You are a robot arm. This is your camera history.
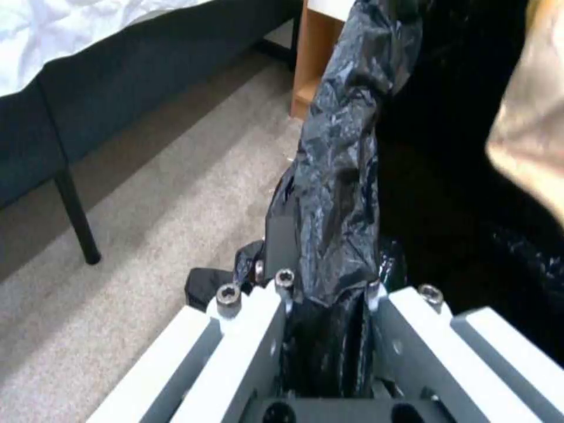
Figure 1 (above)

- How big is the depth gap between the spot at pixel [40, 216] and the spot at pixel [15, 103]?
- 272mm
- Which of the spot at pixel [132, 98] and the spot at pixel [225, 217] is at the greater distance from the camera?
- the spot at pixel [225, 217]
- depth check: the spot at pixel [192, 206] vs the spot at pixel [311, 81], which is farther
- the spot at pixel [311, 81]
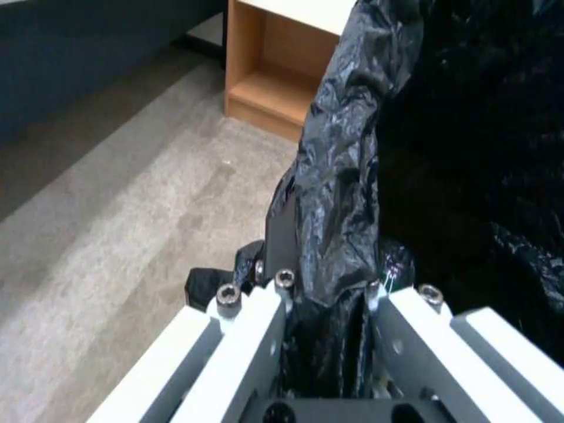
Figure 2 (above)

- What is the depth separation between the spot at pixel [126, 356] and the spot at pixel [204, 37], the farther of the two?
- 755mm
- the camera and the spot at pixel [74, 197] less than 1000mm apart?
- yes
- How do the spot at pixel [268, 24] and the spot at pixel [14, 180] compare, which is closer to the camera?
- the spot at pixel [14, 180]
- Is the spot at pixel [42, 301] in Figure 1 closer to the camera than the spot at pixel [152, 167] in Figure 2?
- yes
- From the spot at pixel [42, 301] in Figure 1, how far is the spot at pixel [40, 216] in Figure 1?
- 187mm
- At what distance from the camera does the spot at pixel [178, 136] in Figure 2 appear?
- 844mm
